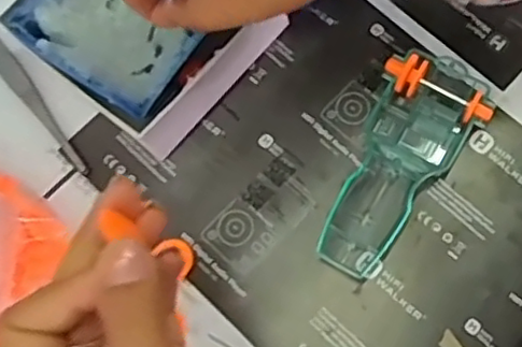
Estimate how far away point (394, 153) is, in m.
0.35
